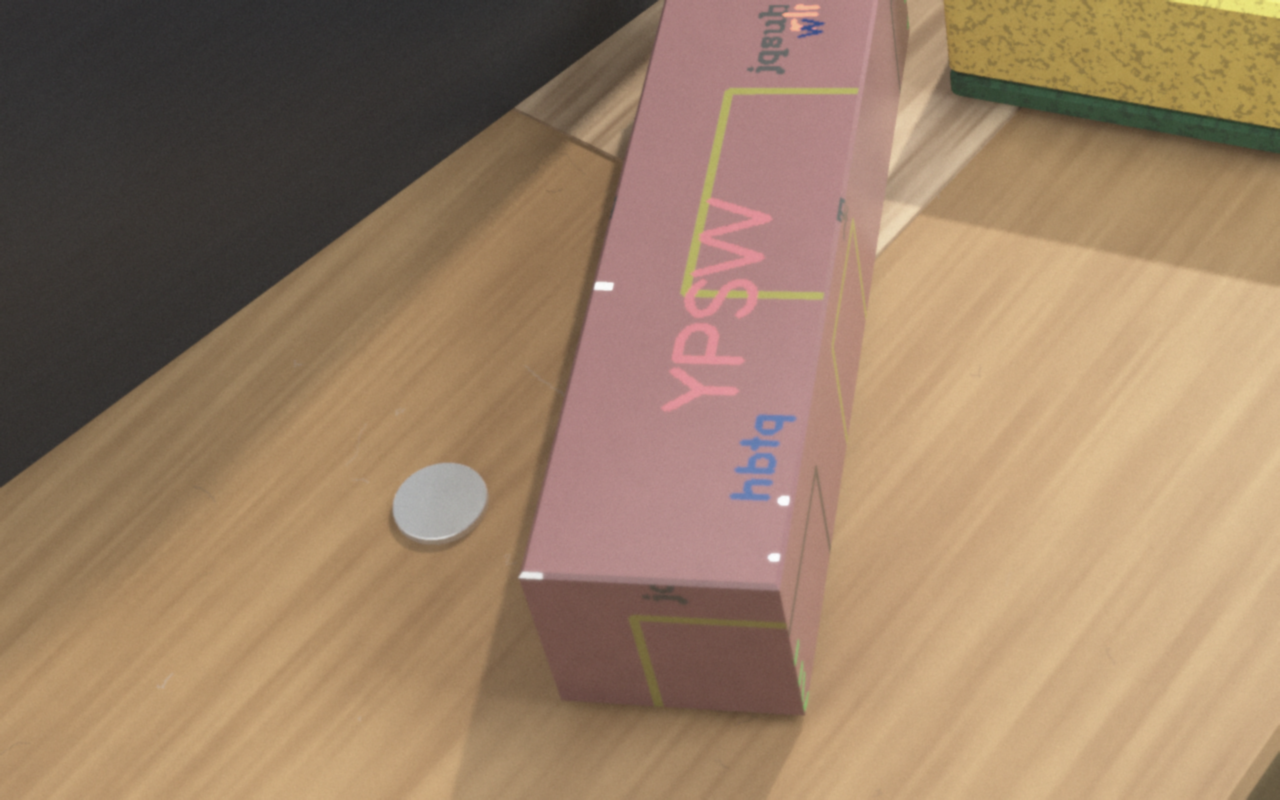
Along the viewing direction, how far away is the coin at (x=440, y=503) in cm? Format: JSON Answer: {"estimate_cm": 44.7}
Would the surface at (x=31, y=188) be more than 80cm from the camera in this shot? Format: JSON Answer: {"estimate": false}
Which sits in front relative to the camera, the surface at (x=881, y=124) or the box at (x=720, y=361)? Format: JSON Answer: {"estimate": "box at (x=720, y=361)"}
